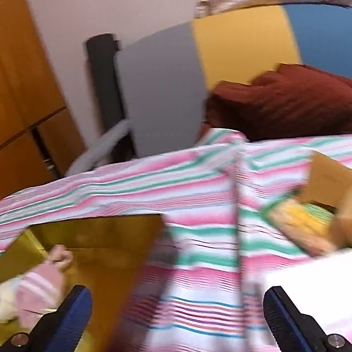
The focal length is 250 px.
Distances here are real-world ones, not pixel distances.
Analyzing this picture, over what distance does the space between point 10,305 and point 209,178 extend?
335 millimetres

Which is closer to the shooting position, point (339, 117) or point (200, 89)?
point (339, 117)

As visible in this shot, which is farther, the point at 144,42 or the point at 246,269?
the point at 144,42

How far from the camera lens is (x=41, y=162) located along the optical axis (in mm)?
1166

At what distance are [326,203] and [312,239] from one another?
49mm

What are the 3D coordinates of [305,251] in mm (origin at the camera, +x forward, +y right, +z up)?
(213, 125, -69)

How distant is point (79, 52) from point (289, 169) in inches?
53.04

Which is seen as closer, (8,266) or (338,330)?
(338,330)

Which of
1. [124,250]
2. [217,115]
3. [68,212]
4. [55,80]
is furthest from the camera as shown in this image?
[55,80]

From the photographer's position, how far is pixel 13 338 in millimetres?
59

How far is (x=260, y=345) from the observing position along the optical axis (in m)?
0.144

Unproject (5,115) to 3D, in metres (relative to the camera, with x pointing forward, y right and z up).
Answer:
(0.965, -0.789, 0.320)

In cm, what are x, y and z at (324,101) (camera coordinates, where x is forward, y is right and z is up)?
(50.3, 34.4, 19.0)

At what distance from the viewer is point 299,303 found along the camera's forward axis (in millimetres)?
146

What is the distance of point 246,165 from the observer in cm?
34.4

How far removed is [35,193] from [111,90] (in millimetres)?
694

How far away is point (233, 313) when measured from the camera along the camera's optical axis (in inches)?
7.30

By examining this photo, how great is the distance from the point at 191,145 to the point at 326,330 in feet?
3.036

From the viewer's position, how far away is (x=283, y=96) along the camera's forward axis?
56.4cm

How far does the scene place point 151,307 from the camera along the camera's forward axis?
19.1cm

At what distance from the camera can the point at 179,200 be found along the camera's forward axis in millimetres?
358

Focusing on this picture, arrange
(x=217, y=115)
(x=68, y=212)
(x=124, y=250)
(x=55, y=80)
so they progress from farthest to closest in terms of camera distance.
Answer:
(x=55, y=80) → (x=217, y=115) → (x=68, y=212) → (x=124, y=250)

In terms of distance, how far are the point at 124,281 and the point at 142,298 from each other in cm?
8.4
